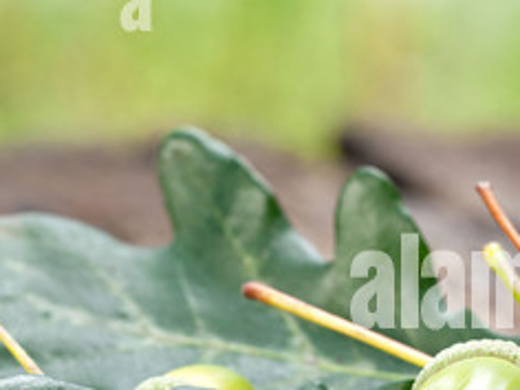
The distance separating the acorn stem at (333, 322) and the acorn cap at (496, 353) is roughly 1.0 inches.
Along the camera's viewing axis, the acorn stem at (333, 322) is 7.9 inches out.
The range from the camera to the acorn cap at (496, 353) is 7.5 inches.
